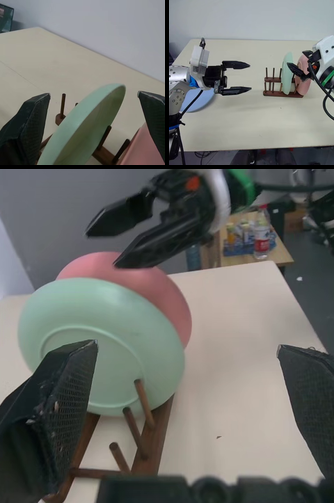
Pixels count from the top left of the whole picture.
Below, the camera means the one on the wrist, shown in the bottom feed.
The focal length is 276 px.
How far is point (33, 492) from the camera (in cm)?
6.4
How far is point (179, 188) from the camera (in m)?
0.21
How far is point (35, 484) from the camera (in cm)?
6.4
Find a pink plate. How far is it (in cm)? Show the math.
Pixel: (166, 297)
Opposite edges: (78, 257), (192, 317)
Size in the image = √((192 - 78)² + (317 - 257)²) = 129 px
Physical size ≈ 14.0 cm
Depth = focal length · physical size / size in the image = 276 · 14.0 / 129 = 30.0 cm
